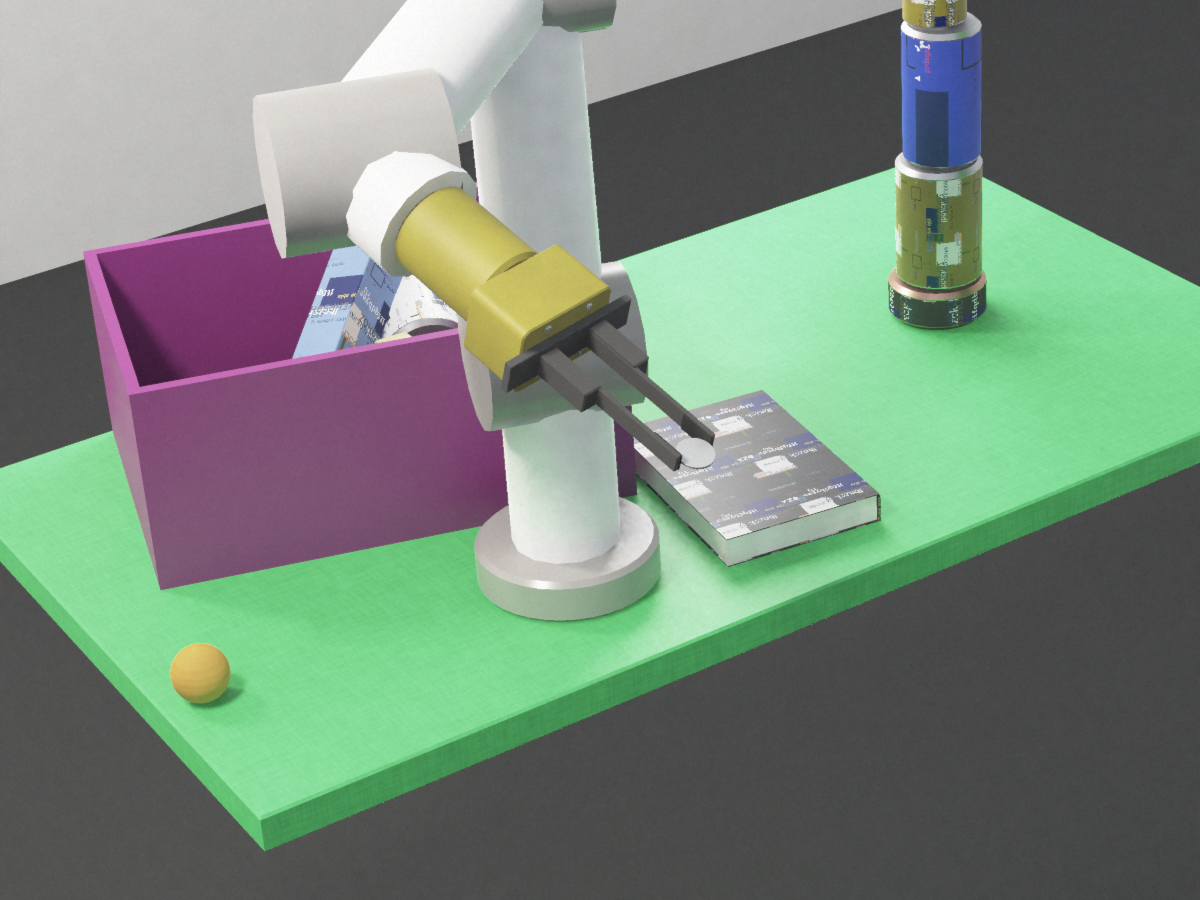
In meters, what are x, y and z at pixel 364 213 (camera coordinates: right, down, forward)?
(-0.147, -0.148, 1.827)

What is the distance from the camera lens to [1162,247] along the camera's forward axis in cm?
456.4

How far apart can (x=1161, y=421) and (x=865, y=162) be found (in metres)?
2.591

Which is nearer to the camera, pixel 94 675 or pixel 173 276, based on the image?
pixel 173 276

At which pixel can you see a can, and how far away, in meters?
[938,225], 2.470 meters

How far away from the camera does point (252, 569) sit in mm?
2241

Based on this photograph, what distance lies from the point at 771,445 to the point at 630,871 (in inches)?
42.87

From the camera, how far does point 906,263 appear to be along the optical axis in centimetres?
250.4

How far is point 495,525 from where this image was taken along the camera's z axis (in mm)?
2213

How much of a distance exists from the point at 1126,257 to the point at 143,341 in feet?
2.876

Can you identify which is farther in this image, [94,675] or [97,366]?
[97,366]

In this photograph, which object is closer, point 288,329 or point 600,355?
point 600,355

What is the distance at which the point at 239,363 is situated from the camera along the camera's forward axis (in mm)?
2438

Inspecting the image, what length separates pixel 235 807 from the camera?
2.007 meters

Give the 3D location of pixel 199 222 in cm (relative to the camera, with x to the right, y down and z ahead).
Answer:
(-66.5, -37.8, 485.6)

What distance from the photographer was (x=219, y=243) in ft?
7.815

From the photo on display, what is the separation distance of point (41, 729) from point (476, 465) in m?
1.509

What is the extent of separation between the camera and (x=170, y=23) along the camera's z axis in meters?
4.680
